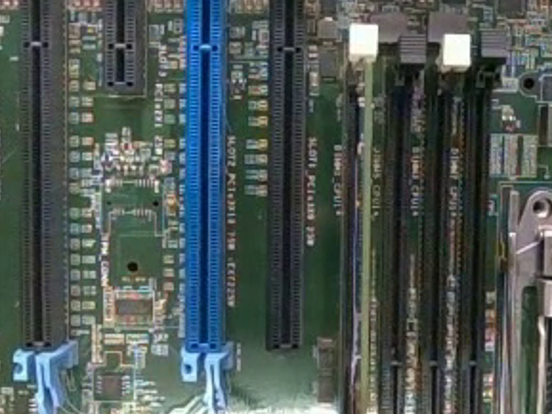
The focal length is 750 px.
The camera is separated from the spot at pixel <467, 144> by 0.194 meters.
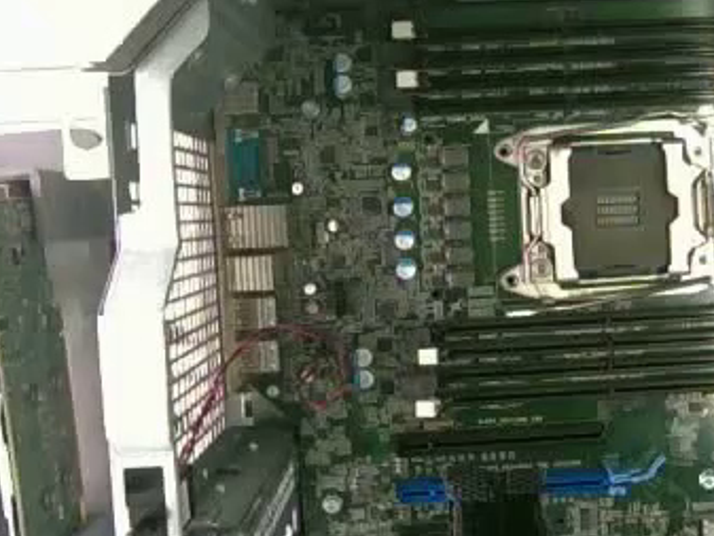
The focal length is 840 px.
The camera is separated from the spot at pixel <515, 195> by 0.352 meters.
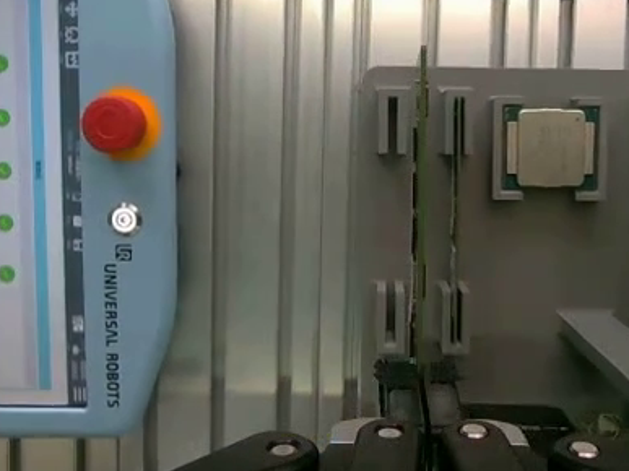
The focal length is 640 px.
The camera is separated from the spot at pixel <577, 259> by 0.361 meters.
